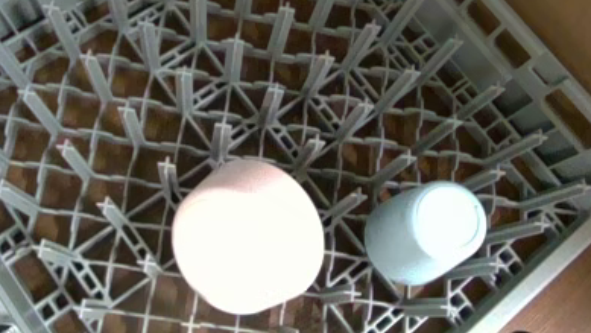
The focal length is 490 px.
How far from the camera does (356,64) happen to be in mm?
494

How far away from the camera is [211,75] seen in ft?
1.581

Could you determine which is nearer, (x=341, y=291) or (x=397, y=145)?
(x=341, y=291)

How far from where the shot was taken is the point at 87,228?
0.423 metres

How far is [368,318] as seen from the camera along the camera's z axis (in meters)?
0.444

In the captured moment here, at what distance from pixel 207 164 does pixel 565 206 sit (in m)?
0.350

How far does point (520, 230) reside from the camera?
0.445 m

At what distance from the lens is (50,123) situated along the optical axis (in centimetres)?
41.9

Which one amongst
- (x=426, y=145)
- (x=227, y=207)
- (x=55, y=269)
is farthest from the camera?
(x=426, y=145)

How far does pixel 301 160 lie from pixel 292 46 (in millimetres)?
130

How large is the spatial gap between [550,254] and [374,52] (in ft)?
0.845

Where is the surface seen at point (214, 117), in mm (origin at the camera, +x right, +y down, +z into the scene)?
(-77, -46, 465)

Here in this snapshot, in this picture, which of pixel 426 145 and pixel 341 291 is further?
pixel 426 145

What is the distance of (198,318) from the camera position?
0.421 m

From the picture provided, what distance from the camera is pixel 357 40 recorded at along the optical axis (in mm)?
463

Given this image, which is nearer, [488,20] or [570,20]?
[570,20]

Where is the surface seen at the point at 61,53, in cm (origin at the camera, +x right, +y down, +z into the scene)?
(-22.7, -10.9, 46.0)

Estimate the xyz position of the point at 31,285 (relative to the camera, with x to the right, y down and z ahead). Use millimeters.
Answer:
(-228, 102, 405)

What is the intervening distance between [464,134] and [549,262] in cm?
14.3

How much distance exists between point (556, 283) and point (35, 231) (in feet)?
1.623

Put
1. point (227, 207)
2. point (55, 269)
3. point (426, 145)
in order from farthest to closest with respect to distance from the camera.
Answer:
point (426, 145)
point (55, 269)
point (227, 207)

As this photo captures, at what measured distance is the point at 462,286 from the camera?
468 mm

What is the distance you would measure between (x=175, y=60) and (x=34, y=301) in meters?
0.255
